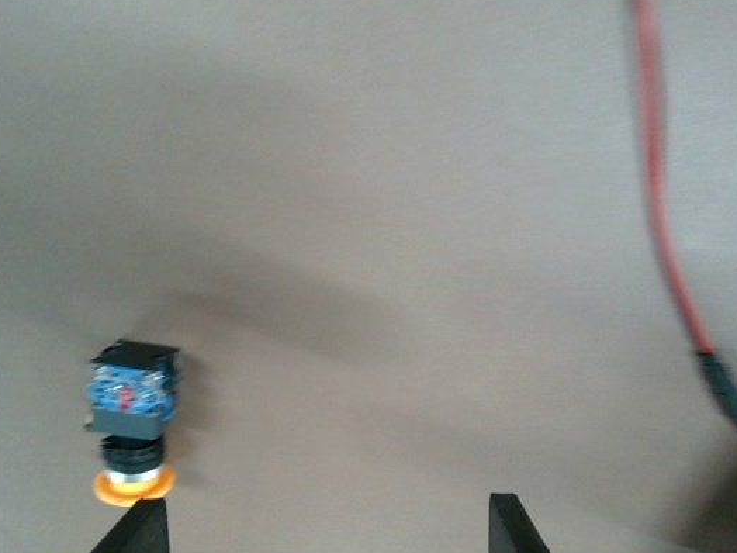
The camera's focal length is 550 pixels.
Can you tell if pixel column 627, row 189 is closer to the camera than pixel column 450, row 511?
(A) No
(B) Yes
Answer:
B
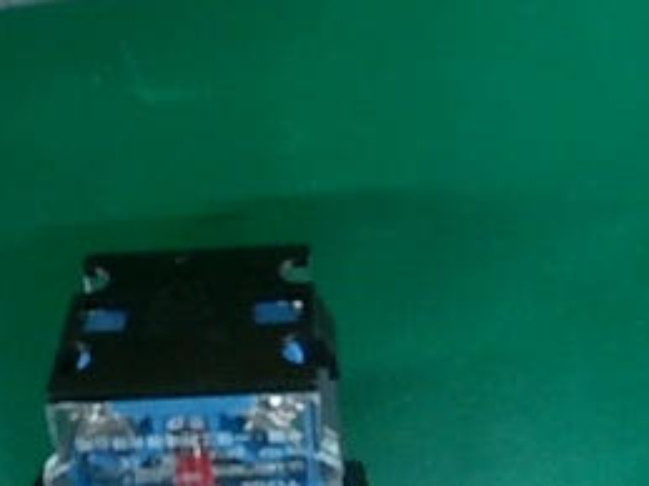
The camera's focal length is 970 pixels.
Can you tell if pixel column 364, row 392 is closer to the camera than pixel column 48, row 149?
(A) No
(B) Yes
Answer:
A
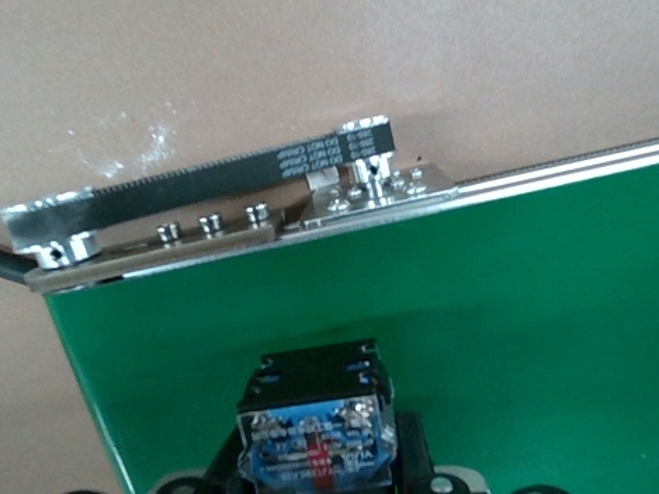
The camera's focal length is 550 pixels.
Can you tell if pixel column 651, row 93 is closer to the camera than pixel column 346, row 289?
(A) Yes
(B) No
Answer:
B
